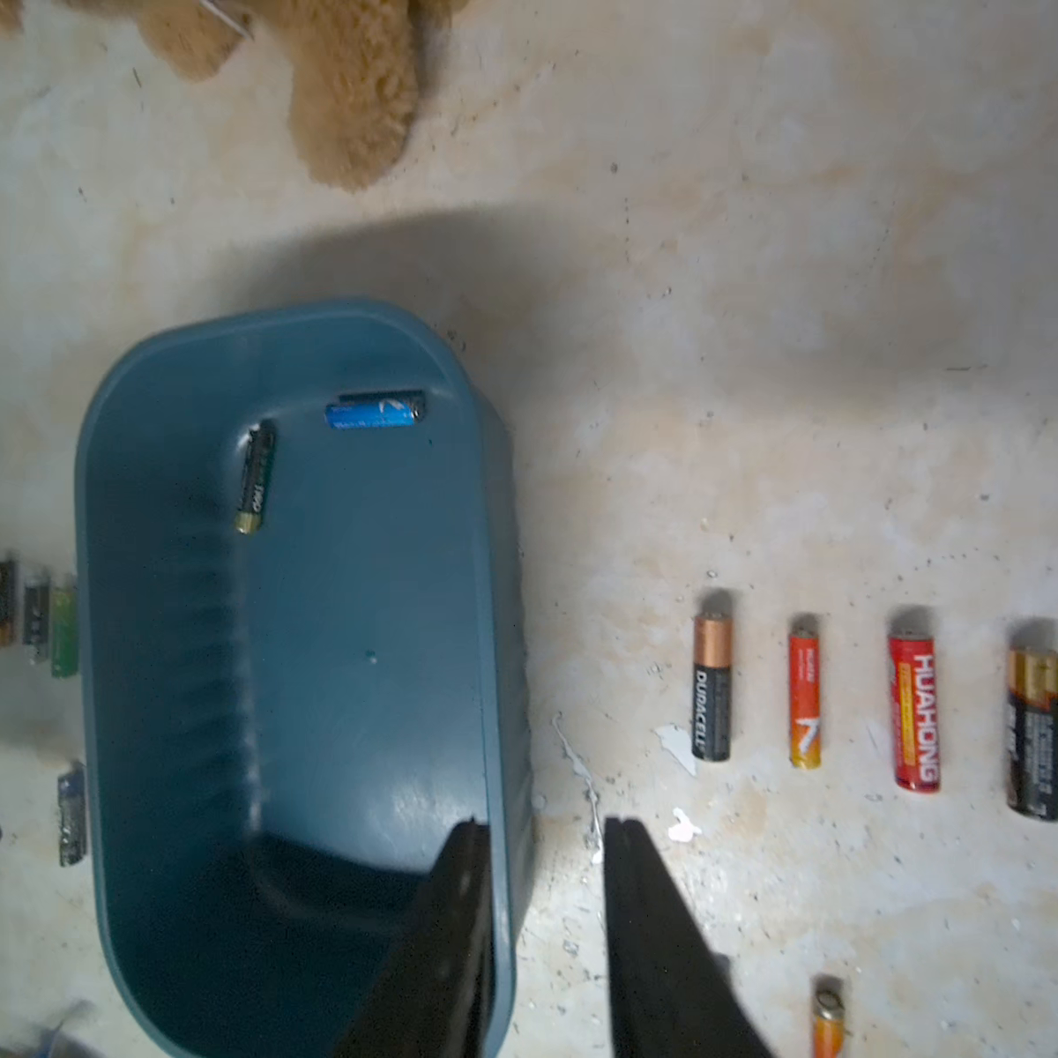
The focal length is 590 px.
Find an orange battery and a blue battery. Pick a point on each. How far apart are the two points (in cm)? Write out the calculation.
Orange battery: pixel (805, 637), depth ≈ 20.5 cm
Blue battery: pixel (364, 409), depth ≈ 24.6 cm
Gap in the image plane ≈ 18.1 cm
Depth gap = 24.6 - 20.5 = 4.1 cm
Straight-line distance = √(gap in the image plane² + depth gap²) = √(18.1² + 4.1²) = 18.6 cm
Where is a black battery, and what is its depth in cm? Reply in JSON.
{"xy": [1034, 666], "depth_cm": 18.5}
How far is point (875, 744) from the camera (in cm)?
20.7
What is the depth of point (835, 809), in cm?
21.1
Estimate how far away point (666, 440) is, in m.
0.225
